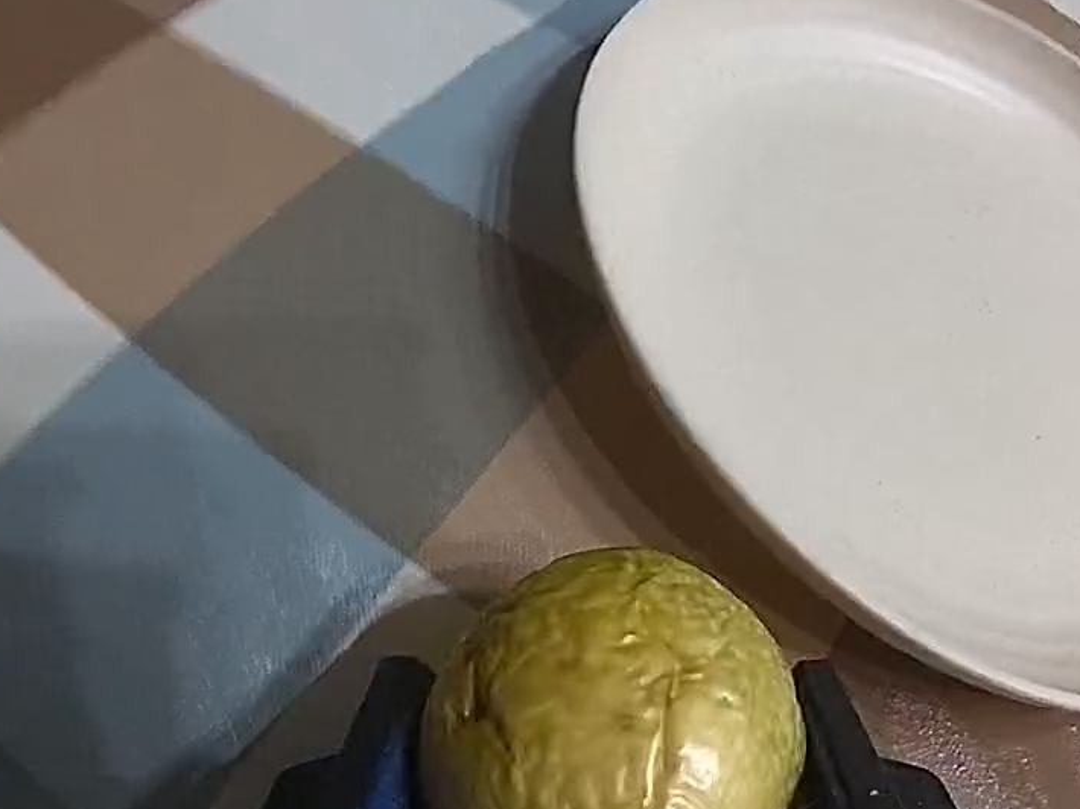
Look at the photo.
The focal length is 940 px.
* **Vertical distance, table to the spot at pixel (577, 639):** 0.051 metres
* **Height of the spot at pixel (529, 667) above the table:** 0.049 metres
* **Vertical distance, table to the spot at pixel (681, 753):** 0.055 metres
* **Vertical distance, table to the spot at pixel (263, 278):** 0.000 metres
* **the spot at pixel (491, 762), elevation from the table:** 0.048 metres
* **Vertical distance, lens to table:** 0.142 metres
